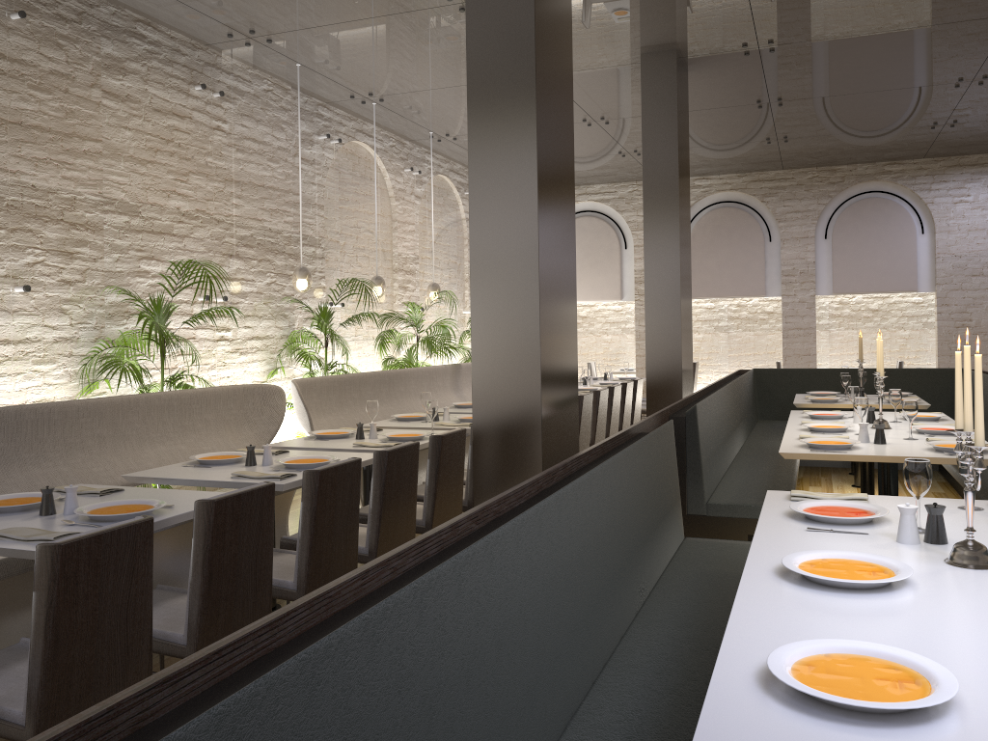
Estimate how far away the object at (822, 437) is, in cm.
508.4
